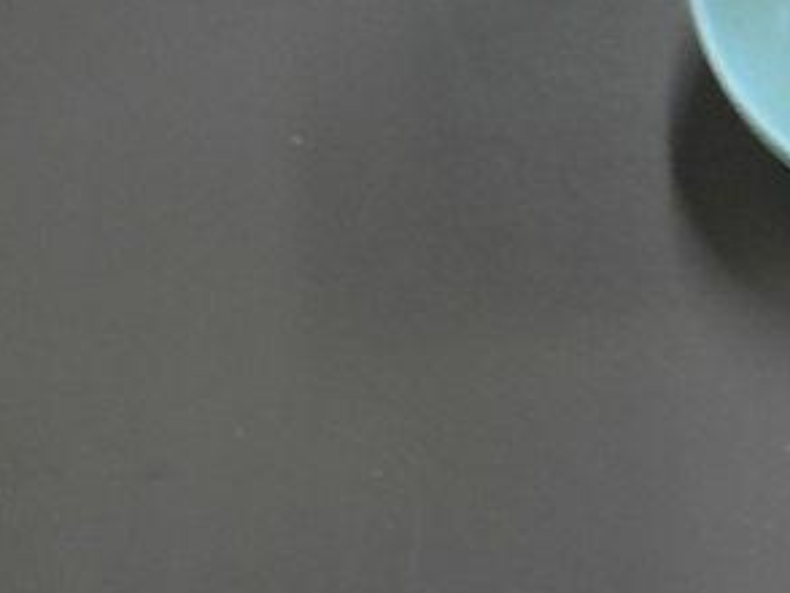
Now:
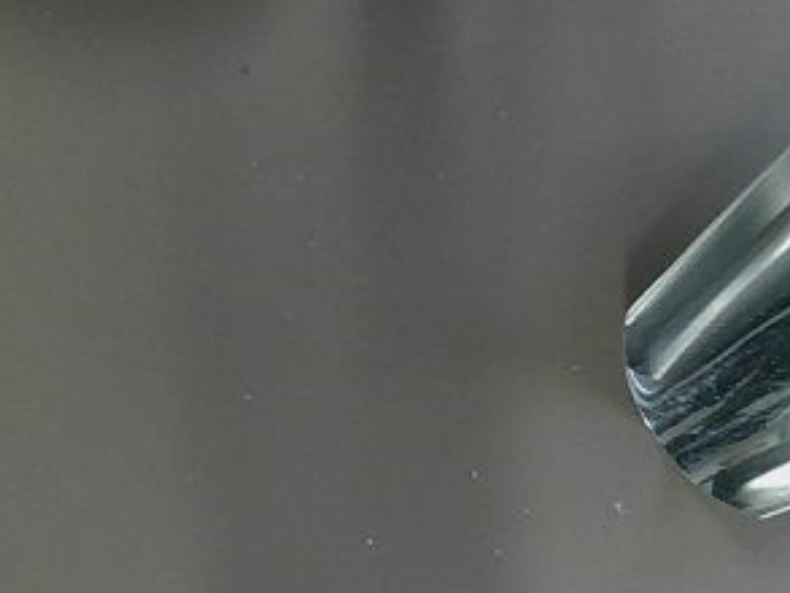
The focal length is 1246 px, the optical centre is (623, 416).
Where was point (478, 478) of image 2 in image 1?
out of view
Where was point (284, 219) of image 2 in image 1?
out of view
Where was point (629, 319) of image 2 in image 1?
out of view
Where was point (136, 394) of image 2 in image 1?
out of view
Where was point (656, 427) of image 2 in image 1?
out of view
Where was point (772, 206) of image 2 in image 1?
out of view
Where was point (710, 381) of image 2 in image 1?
out of view
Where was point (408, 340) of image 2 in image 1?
out of view
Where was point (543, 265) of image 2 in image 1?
out of view
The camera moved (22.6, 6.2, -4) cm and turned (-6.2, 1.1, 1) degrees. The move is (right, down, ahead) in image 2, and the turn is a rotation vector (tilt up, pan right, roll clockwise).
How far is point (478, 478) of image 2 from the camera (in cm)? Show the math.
Same point in image 1: out of view, so can't triangulate
Depth by eye ~ 36.9 cm
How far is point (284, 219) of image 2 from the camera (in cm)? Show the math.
Same point in image 1: out of view, so can't triangulate
Depth by eye ~ 36.9 cm
